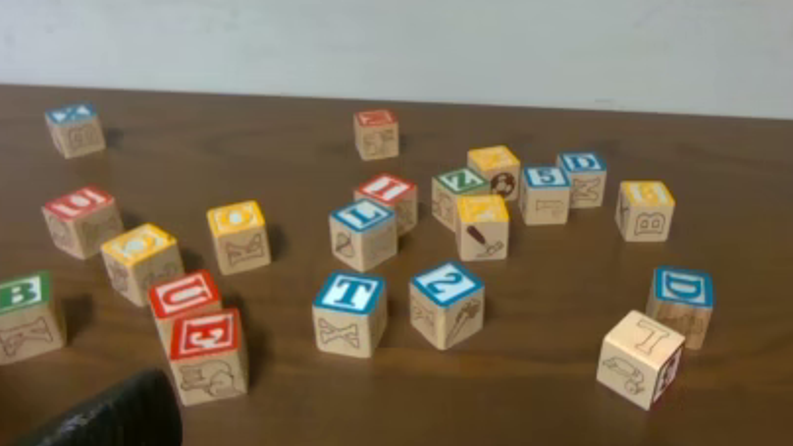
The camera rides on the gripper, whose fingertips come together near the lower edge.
Prompt: Distance from the jaw tips to the green-edged block at (22, 293) along the approach axis?
(1) 19.2 cm (2) 9.5 cm (3) 4.7 cm
Response: (1) 19.2 cm

Prompt: Looking at this frame, should the TCP go left to align with the green-edged block at (22, 293)?
(1) No (2) Yes
Response: (2) Yes

Prompt: What's the horizontal offset of the pale block at (642, 346) from the tool tip in this view?
(1) left: 7.0 cm (2) right: 7.0 cm
Response: (2) right: 7.0 cm

